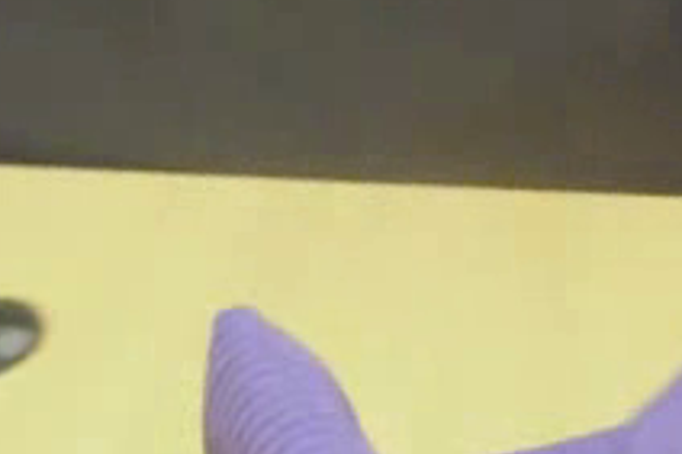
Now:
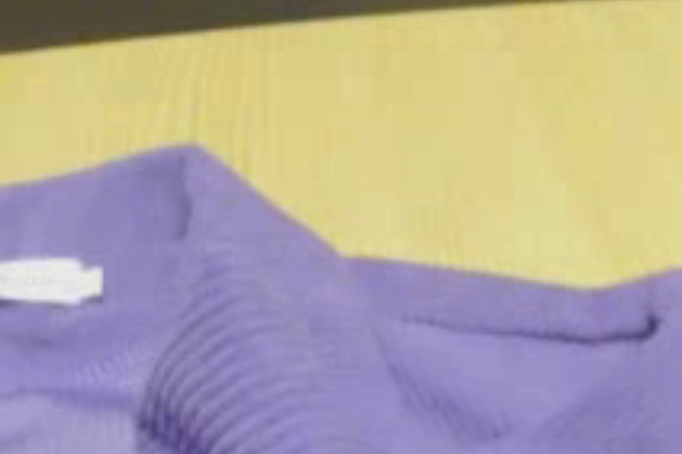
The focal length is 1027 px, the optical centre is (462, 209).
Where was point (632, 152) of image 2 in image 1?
out of view
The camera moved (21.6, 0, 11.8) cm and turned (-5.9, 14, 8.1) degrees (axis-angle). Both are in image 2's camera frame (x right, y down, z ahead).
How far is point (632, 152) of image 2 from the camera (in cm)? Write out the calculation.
In image 1: out of view, so can't triangulate
Estimated depth ≈ 31.1 cm
